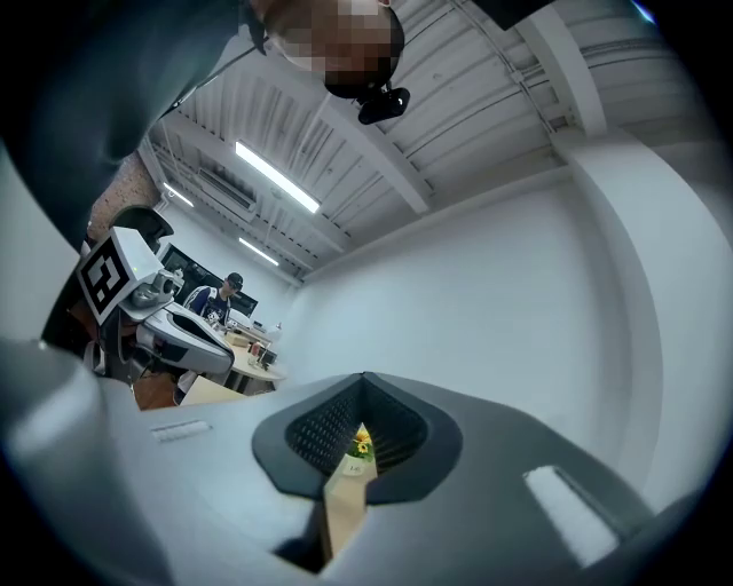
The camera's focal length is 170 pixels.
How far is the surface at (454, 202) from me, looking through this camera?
about 1.385 m
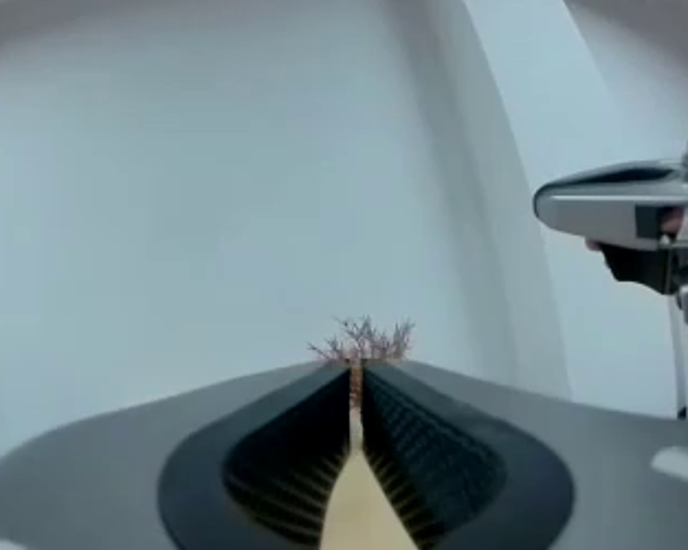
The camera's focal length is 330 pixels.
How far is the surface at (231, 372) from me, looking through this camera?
about 1.006 m
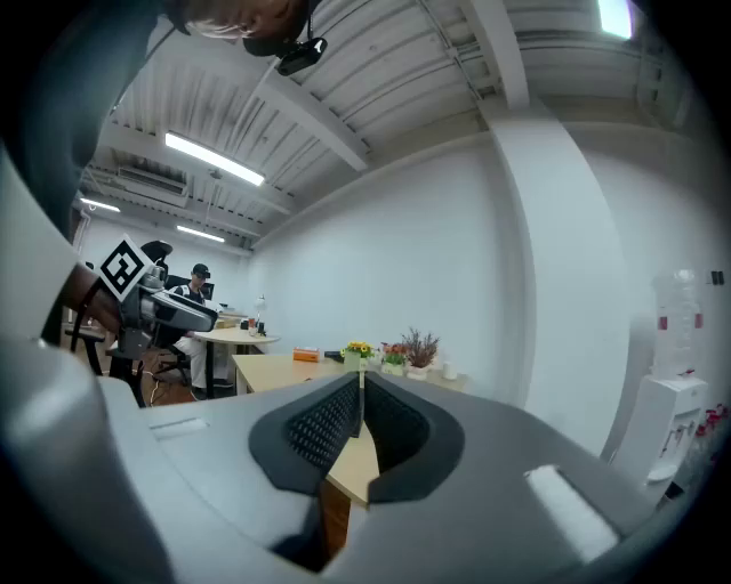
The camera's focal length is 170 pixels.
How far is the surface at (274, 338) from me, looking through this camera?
about 1.519 m
